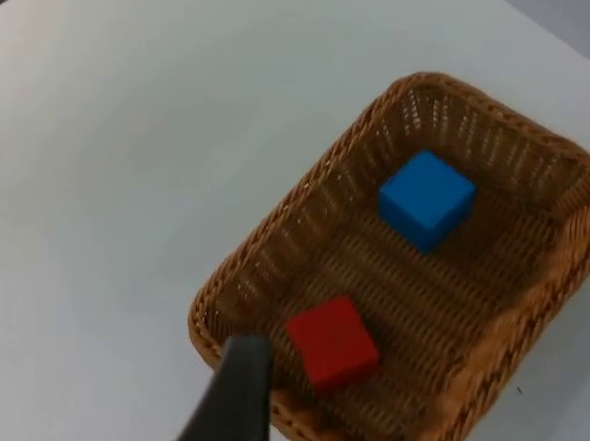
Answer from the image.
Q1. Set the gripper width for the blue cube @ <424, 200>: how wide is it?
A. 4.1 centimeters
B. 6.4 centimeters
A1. B

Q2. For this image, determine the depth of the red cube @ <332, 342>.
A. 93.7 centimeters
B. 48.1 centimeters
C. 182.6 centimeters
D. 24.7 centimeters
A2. B

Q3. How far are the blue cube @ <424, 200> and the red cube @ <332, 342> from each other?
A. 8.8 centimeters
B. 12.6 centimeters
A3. B

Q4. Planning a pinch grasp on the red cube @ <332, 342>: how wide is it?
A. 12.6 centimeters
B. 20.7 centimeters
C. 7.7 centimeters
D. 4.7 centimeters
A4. D

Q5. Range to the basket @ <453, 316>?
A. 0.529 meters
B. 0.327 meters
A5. A

